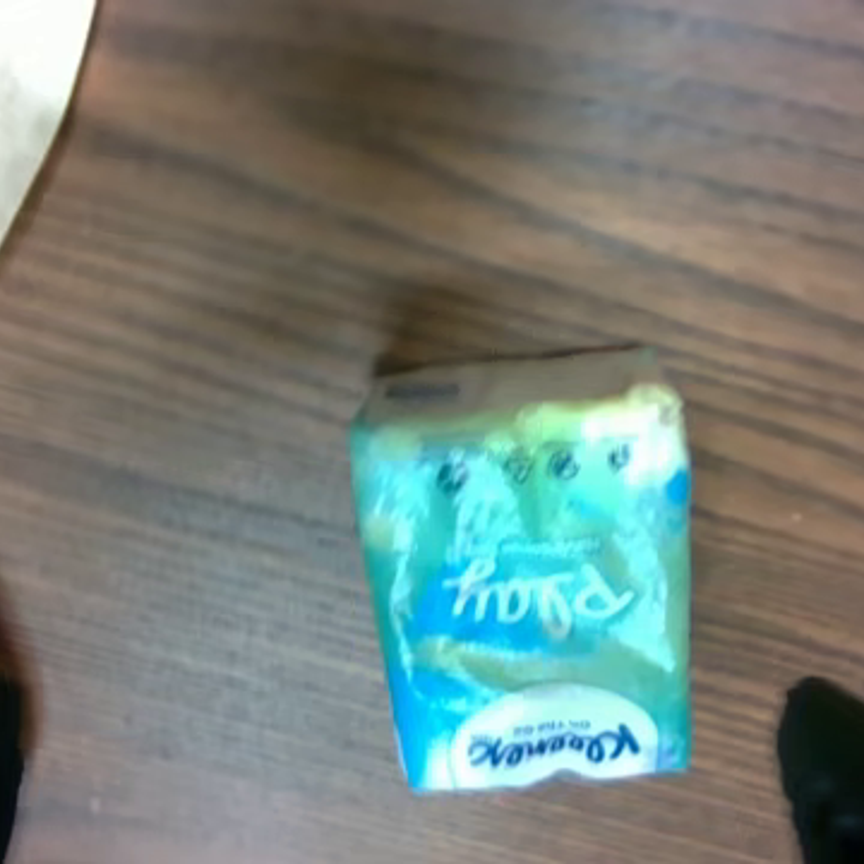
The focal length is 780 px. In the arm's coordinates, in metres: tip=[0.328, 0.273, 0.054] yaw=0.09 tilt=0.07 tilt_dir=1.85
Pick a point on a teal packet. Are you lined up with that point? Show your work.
Teal packet: at (519, 454)
Spot straight below the gripper: (421, 633)
Error right in the image ≈ 0.013 m
Error up in the image ≈ 0.025 m
Image right, in the arm's axes = (cos(yaw), sin(yaw)) = (cos(0.09), sin(0.09)) = (0.996, 0.090)
Image up, in the arm's axes = (-sin(yaw), cos(yaw)) = (-0.090, 0.996)
Move = error right * image right + error up * image up = 0.013 * (0.996, 0.090) + 0.025 * (-0.090, 0.996) = (0.011, 0.026) m
Goal = tip + move = (0.328, 0.273) + (0.011, 0.026) = (0.339, 0.299) m
Length of the move = sqrt(0.011^2 + 0.026^2) = 0.028 m
Lined up (within 0.02 m)? 0.028 >= 0.02, so no
